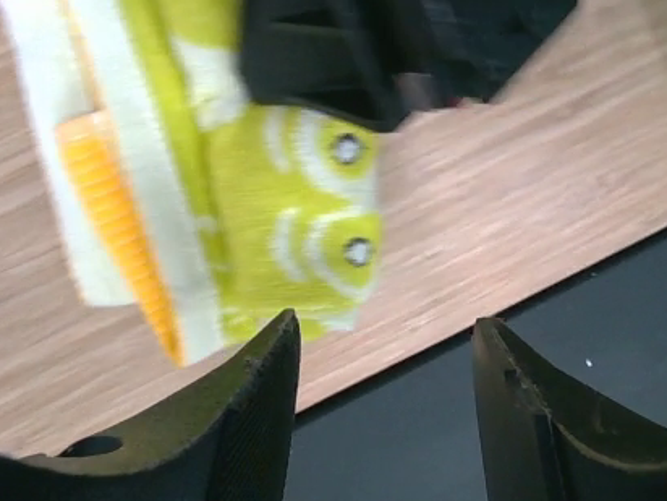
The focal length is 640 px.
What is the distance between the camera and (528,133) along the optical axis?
240 mm

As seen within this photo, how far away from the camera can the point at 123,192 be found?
0.213m

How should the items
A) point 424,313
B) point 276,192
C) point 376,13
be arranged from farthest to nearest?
point 424,313, point 276,192, point 376,13

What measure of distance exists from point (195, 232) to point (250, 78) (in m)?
0.053

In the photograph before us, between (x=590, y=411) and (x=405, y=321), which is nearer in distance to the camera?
(x=590, y=411)

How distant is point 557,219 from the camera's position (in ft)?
0.820

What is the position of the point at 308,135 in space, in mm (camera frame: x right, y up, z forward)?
(-7, 35, 196)

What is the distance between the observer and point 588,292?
257 mm

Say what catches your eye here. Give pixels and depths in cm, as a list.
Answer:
- black base plate (664, 351): 26.5 cm

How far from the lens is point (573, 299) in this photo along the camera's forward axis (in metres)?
0.257

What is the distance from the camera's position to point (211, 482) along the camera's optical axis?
0.079 meters

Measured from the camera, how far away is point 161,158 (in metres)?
0.211

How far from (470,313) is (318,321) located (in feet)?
0.240

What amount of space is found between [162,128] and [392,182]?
0.083 metres

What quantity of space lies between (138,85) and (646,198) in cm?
19.8

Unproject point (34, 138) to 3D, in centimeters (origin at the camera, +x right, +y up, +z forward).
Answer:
(-10.0, 3.7, 22.5)

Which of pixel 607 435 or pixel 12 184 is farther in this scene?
pixel 12 184

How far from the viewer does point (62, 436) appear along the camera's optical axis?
0.826 ft
